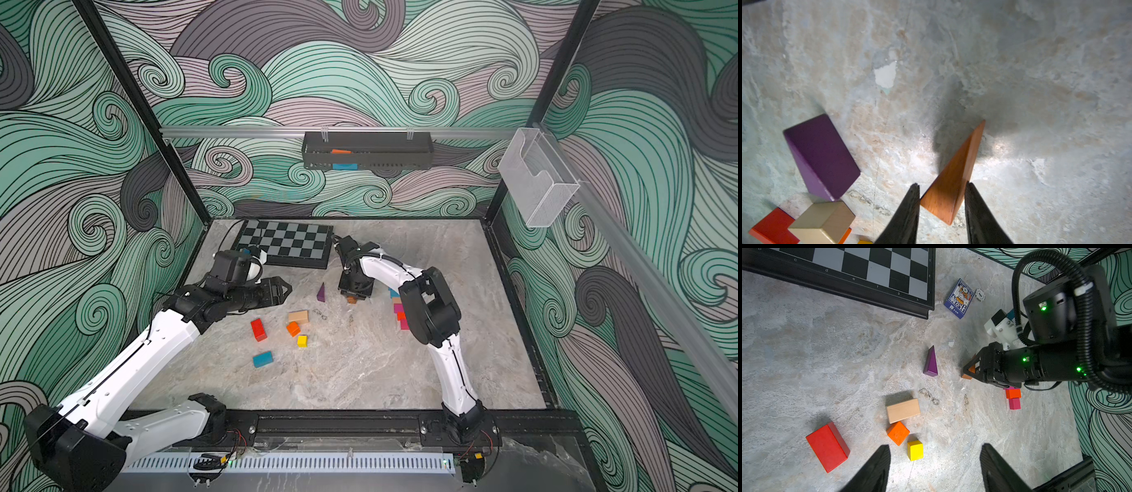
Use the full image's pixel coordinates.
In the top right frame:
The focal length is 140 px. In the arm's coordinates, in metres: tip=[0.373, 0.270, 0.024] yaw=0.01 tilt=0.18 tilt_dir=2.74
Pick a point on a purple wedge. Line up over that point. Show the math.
Purple wedge: pixel (819, 156)
Where the gripper would land: (941, 198)
Offset right in the picture ≈ -0.094 m
Offset up in the picture ≈ 0.020 m
Picture right, in the arm's axes = (cos(yaw), sin(yaw)) = (cos(0.01), sin(0.01)) = (1.000, 0.010)
Picture up, in the arm's axes = (-sin(yaw), cos(yaw)) = (-0.010, 1.000)
Move = offset right × picture right + offset up × picture up = -0.094 × (1.000, 0.010) + 0.020 × (-0.010, 1.000) = (-0.094, 0.019) m
Target = tip + move = (0.373, 0.270) + (-0.094, 0.019) = (0.279, 0.289) m
Distance to move = √((-0.094)² + 0.019²) = 0.096 m
Lined up before the move (within 0.02 m)? 0.096 ≥ 0.02, so no
